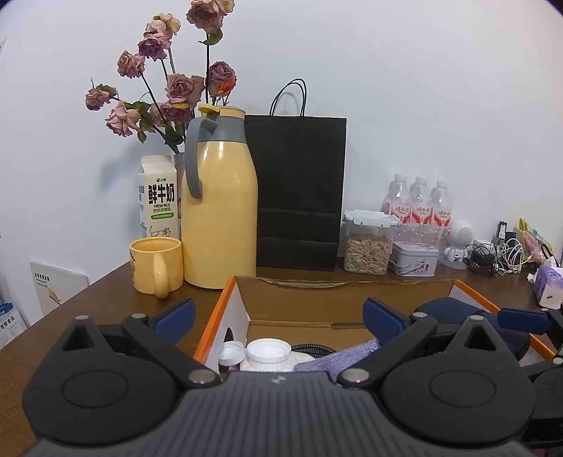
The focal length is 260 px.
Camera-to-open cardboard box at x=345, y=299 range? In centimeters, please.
Estimated at 33.5 cm.

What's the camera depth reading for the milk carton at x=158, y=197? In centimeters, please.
Approximately 49.8 cm.

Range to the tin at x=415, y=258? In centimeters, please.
Maybe 53.4 cm.

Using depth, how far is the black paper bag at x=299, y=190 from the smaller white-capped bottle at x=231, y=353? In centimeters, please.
39.0 cm

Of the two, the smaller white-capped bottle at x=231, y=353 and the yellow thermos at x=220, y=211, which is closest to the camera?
The smaller white-capped bottle is closer to the camera.

